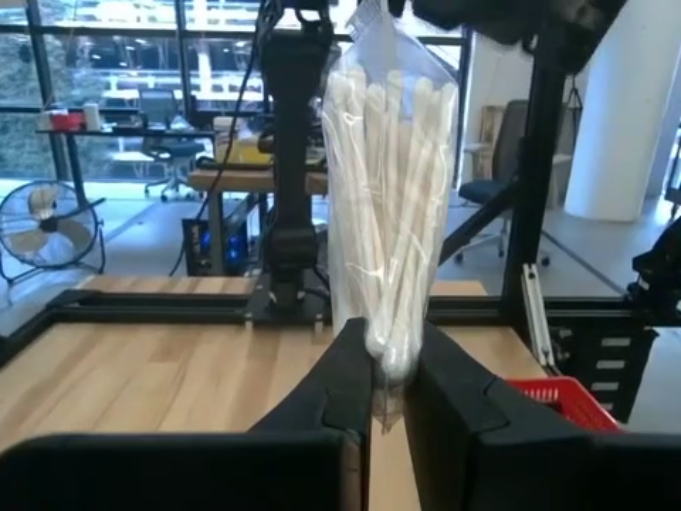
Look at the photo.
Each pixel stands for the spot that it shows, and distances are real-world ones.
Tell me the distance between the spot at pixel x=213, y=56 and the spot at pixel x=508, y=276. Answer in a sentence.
Between the spot at pixel x=213, y=56 and the spot at pixel x=508, y=276, the distance is 4.06 m.
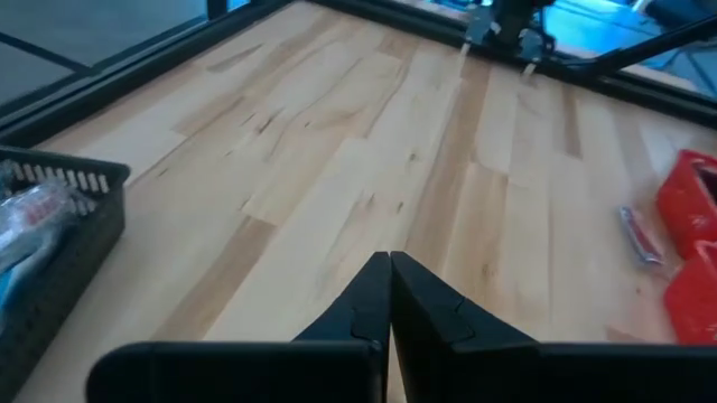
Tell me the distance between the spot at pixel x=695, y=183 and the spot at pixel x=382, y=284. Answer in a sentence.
Between the spot at pixel x=695, y=183 and the spot at pixel x=382, y=284, the distance is 0.40 m.
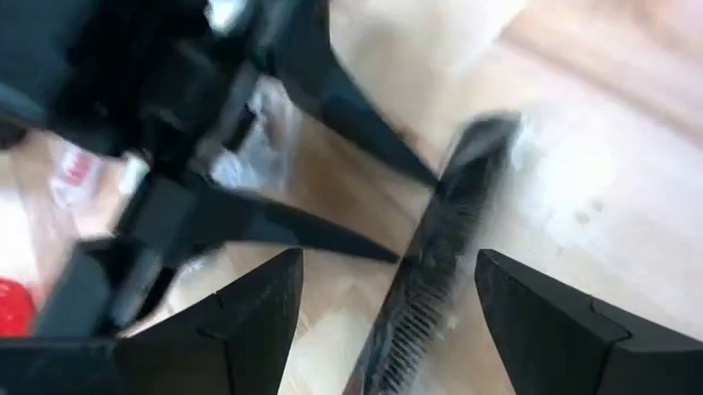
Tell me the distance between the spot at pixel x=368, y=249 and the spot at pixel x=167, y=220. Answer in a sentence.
Between the spot at pixel x=368, y=249 and the spot at pixel x=167, y=220, the distance is 0.07 m.
